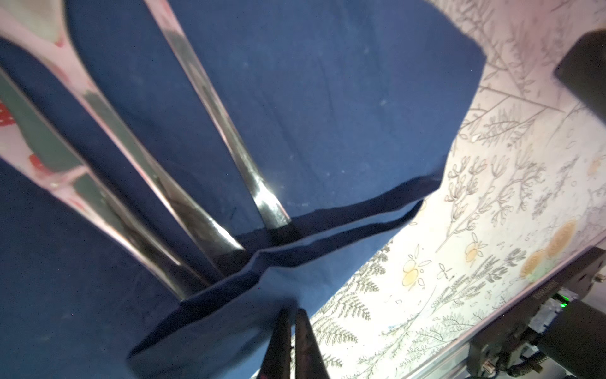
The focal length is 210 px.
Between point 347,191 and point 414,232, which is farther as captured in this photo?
point 414,232

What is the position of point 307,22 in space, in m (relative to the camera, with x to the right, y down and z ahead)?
(0.004, -0.050, 0.064)

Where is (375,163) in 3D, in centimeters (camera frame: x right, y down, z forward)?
(3.5, -1.4, 9.2)

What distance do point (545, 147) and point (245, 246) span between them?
0.202m

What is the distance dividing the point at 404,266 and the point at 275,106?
0.117 m

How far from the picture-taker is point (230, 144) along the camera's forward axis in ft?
0.226

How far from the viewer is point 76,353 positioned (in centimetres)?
7.3

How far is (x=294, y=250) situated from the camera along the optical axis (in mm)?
87

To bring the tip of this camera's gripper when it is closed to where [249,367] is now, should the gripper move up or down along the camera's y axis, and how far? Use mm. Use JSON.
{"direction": "down", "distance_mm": 19}

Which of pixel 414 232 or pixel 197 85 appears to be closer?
pixel 197 85

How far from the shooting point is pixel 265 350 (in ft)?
0.305

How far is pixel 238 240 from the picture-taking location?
82 mm

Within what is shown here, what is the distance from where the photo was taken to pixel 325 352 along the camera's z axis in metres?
0.131

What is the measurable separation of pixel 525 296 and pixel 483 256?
125mm

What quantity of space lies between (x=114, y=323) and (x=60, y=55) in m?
0.078

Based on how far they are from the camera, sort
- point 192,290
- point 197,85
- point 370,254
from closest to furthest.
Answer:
point 197,85, point 192,290, point 370,254

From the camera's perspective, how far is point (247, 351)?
0.289 feet

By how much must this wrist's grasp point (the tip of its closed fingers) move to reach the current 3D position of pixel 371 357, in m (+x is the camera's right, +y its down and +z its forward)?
(0.057, 0.056, 0.058)

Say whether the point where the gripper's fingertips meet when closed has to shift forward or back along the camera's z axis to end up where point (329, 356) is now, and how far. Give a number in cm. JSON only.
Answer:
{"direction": "forward", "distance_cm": 4.0}

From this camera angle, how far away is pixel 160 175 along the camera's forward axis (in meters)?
0.064

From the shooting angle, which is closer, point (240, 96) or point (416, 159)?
point (240, 96)

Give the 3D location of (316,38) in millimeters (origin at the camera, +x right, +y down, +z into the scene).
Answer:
(7, -47, 66)

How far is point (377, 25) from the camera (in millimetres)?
71

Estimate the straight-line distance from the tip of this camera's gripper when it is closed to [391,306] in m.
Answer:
0.080

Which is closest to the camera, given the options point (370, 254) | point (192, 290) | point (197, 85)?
point (197, 85)

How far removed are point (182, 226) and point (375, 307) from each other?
121 millimetres

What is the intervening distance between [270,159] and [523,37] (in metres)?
0.136
